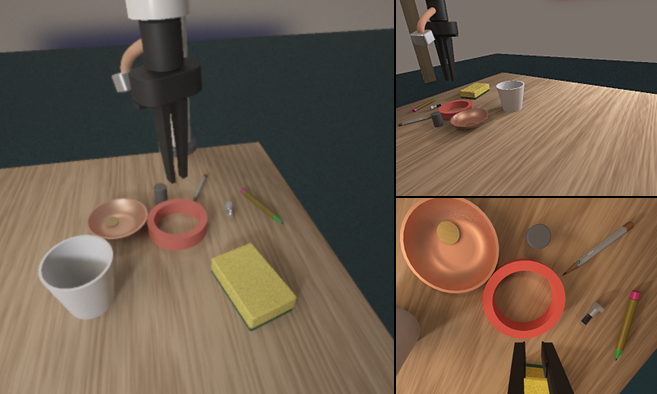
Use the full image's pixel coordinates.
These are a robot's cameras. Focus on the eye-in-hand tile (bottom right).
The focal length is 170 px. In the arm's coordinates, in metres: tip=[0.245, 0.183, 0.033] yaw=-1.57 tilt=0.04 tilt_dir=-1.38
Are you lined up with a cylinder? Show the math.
Cylinder: at (538, 236)
Going straight down, the gripper lands at: (524, 301)
Gap right in the picture ~ 0.010 m
Gap up in the picture ~ 0.081 m
Picture right, in the arm's axes = (cos(yaw), sin(yaw)) = (cos(-1.57), sin(-1.57)) = (0.001, -1.000)
Picture up, in the arm's axes = (-sin(yaw), cos(yaw)) = (1.000, 0.001)
Move = gap right * picture right + gap up * picture up = 0.010 * (0.001, -1.000) + 0.081 * (1.000, 0.001) = (0.081, -0.010) m
Goal = tip + move = (0.245, 0.183) + (0.081, -0.010) = (0.326, 0.173) m
Distance to move = sqrt(0.081**2 + (-0.010)**2) = 0.082 m
Lined up (within 0.02 m)? 0.082 >= 0.02, so no
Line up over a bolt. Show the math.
Bolt: at (592, 313)
Going straight down, the gripper lands at: (524, 301)
Gap right in the picture ~ 0.090 m
Gap up in the picture ~ -0.013 m
Picture right, in the arm's axes = (cos(yaw), sin(yaw)) = (cos(-1.57), sin(-1.57)) = (0.001, -1.000)
Picture up, in the arm's axes = (-sin(yaw), cos(yaw)) = (1.000, 0.001)
Move = gap right * picture right + gap up * picture up = 0.090 * (0.001, -1.000) + (-0.013) * (1.000, 0.001) = (-0.013, -0.090) m
Goal = tip + move = (0.245, 0.183) + (-0.013, -0.090) = (0.232, 0.093) m
Distance to move = sqrt((-0.013)**2 + (-0.090)**2) = 0.091 m
Lined up before moving (within 0.02 m)? 0.091 >= 0.02, so no
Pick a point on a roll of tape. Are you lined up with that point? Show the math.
Roll of tape: at (532, 325)
Going straight down, the gripper lands at: (524, 301)
Gap right in the picture ~ 0.010 m
Gap up in the picture ~ -0.029 m
Picture right, in the arm's axes = (cos(yaw), sin(yaw)) = (cos(-1.57), sin(-1.57)) = (0.001, -1.000)
Picture up, in the arm's axes = (-sin(yaw), cos(yaw)) = (1.000, 0.001)
Move = gap right * picture right + gap up * picture up = 0.010 * (0.001, -1.000) + (-0.029) * (1.000, 0.001) = (-0.029, -0.010) m
Goal = tip + move = (0.245, 0.183) + (-0.029, -0.010) = (0.216, 0.173) m
Distance to move = sqrt((-0.029)**2 + (-0.010)**2) = 0.031 m
Lined up (within 0.02 m)? 0.031 >= 0.02, so no
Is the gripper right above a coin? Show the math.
Coin: at (448, 232)
Going straight down, the gripper lands at: (524, 301)
Gap right in the picture ~ -0.086 m
Gap up in the picture ~ 0.084 m
Picture right, in the arm's axes = (cos(yaw), sin(yaw)) = (cos(-1.57), sin(-1.57)) = (0.001, -1.000)
Picture up, in the arm's axes = (-sin(yaw), cos(yaw)) = (1.000, 0.001)
Move = gap right * picture right + gap up * picture up = -0.086 * (0.001, -1.000) + 0.084 * (1.000, 0.001) = (0.084, 0.086) m
Goal = tip + move = (0.245, 0.183) + (0.084, 0.086) = (0.329, 0.269) m
Distance to move = sqrt(0.084**2 + 0.086**2) = 0.120 m
Lined up (within 0.02 m)? 0.120 >= 0.02, so no
